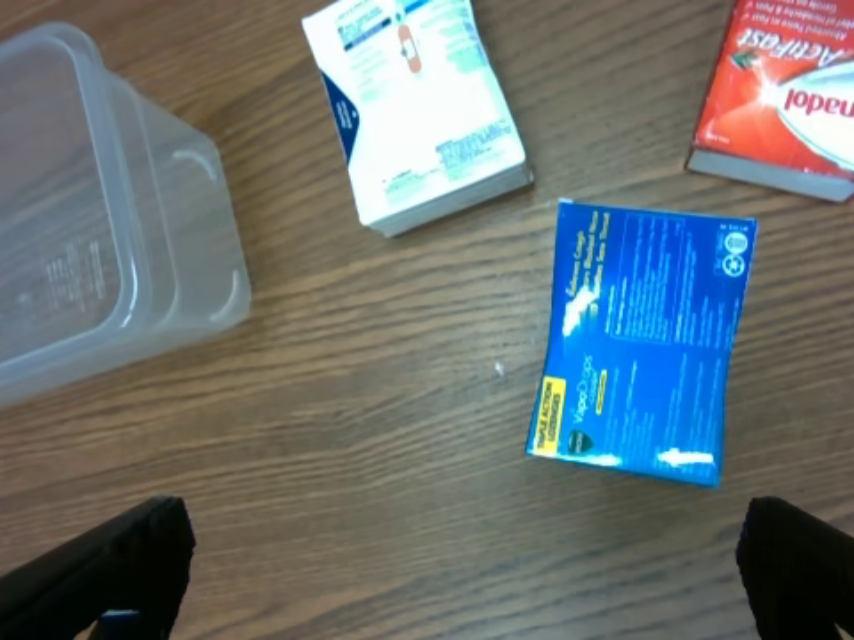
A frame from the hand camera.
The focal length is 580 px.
Query: Which is closer to the gripper's fingertips, the container seen at <68, 260> or the red Panadol box seen at <792, 130>?
Result: The red Panadol box.
Query: Determine the axial distance between the fingertips and the blue box seen at <650, 265>.
Result: 156 mm.
Query: Could you work out how far sideways the hand has to go to line up with the blue box seen at <650, 265>?
Result: Right by 79 mm.
